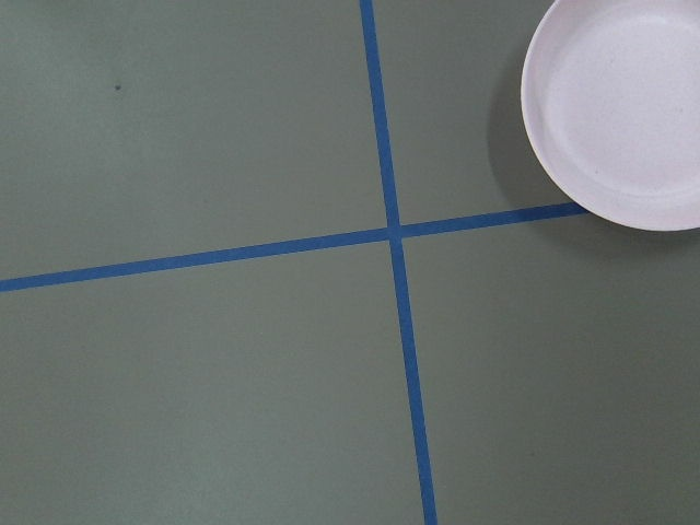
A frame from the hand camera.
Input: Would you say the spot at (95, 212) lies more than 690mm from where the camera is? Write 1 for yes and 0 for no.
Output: 0
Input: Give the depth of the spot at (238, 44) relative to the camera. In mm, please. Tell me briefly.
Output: 418mm, roughly.
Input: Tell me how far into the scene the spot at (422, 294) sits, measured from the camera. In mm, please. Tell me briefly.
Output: 400mm.
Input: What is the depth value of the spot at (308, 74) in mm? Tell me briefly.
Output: Maybe 411mm.
